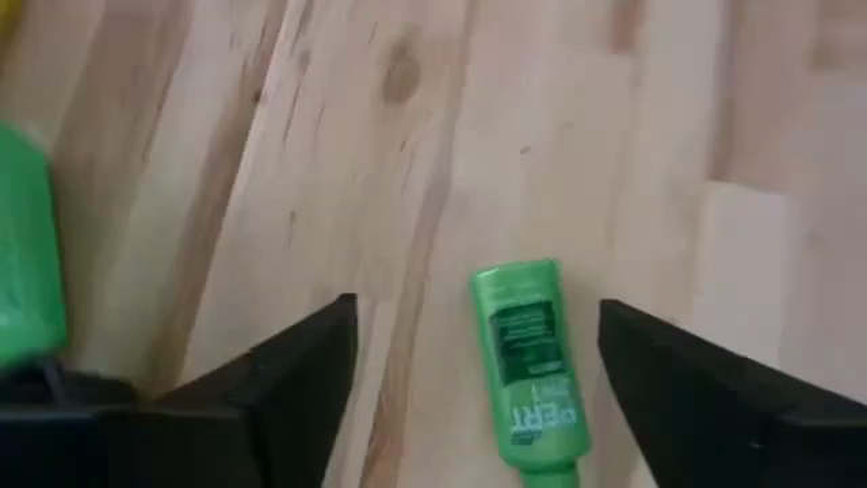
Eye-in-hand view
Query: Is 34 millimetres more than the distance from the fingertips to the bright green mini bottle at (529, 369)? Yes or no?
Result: No
